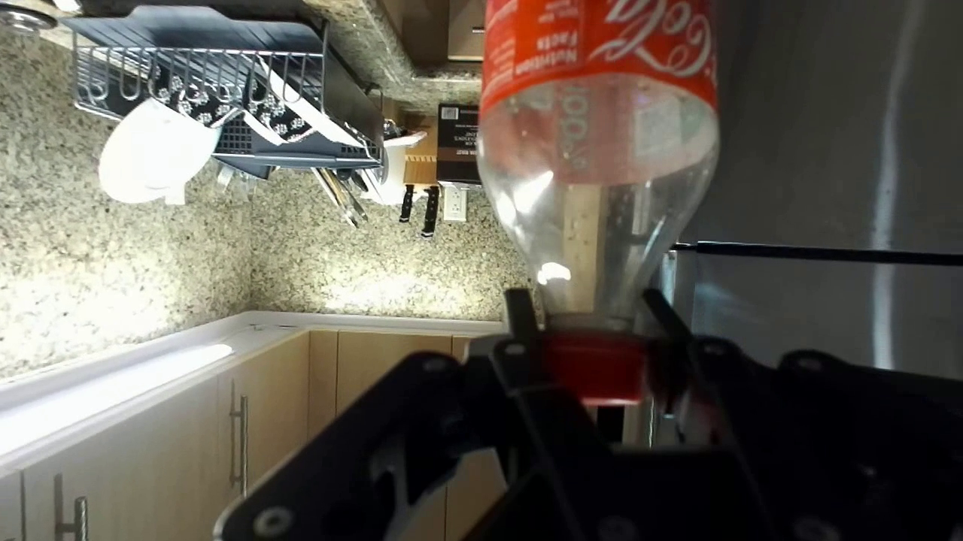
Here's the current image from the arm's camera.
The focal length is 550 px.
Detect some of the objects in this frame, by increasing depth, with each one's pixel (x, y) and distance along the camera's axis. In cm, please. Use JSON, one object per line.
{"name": "wooden cabinet", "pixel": [10, 521], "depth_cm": 57.4}
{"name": "under-cabinet light", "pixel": [22, 425], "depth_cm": 78.3}
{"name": "wooden cabinet", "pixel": [155, 473], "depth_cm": 80.4}
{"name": "gray dish rack", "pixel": [112, 77], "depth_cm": 86.2}
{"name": "stainless steel refrigerator", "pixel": [830, 218], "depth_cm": 86.7}
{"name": "white plate", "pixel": [156, 149], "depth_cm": 99.4}
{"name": "wooden cabinet", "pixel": [262, 409], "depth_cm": 115.6}
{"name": "black box", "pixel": [457, 125], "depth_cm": 128.8}
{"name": "wooden cabinet", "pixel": [363, 358], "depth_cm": 141.7}
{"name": "black-handled knife", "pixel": [432, 209], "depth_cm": 143.7}
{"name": "white electrical outlet", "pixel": [454, 198], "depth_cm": 166.2}

